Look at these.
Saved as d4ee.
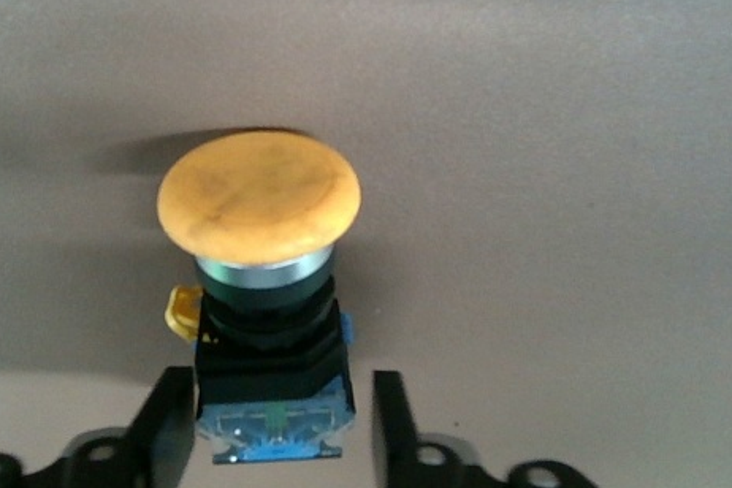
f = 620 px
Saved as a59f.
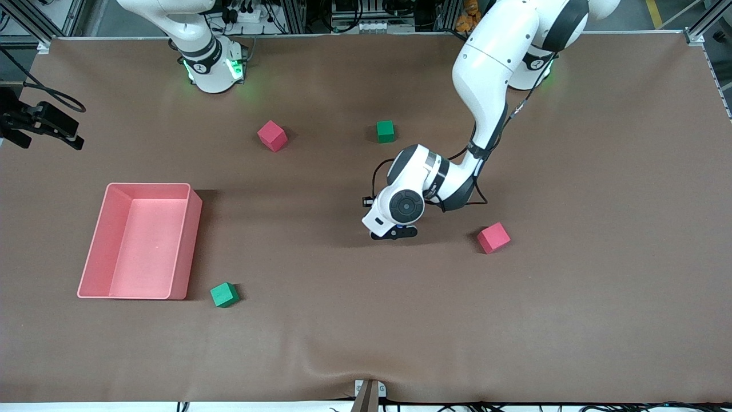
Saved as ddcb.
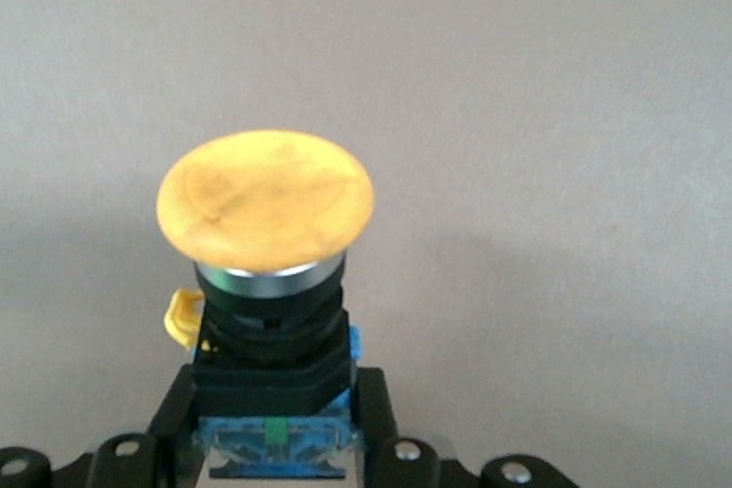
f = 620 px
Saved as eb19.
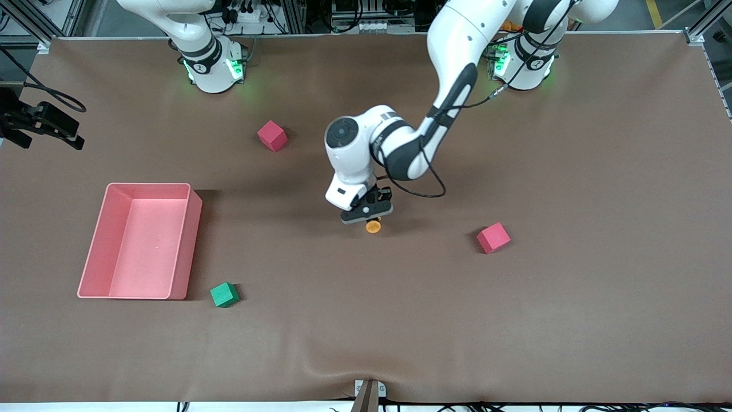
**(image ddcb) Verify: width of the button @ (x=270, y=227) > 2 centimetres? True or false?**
true

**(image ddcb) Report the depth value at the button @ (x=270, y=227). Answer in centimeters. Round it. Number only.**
10

